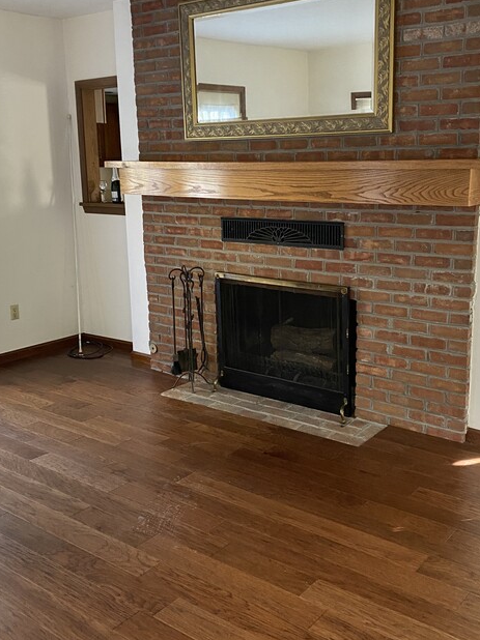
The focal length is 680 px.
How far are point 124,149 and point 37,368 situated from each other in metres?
1.64

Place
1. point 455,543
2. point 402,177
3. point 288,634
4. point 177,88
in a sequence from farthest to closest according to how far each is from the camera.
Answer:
point 177,88, point 402,177, point 455,543, point 288,634

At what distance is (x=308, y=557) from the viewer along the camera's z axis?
2449 millimetres

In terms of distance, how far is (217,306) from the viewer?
4.09m

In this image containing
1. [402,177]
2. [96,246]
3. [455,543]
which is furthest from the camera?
[96,246]

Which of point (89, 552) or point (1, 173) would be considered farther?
point (1, 173)

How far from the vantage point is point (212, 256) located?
409 centimetres

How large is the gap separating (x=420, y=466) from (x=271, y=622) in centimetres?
125

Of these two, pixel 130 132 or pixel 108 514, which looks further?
pixel 130 132

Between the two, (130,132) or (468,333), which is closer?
(468,333)

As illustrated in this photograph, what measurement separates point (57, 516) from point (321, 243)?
1.84 meters

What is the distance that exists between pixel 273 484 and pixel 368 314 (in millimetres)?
1037

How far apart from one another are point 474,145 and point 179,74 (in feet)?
5.95

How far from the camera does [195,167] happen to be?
3841mm

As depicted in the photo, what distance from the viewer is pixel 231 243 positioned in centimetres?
397

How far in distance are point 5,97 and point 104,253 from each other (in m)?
1.24

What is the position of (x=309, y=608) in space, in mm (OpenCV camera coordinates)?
(222, 921, 2180)

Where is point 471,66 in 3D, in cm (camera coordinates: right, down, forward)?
(101, -111, 296)

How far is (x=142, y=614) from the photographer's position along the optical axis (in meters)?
2.17

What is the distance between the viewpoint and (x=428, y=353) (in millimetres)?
3319

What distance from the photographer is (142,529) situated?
8.72 feet

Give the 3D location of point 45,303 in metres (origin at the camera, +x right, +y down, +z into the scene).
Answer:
(-1.45, -0.12, 5.07)

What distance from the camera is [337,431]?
350 centimetres
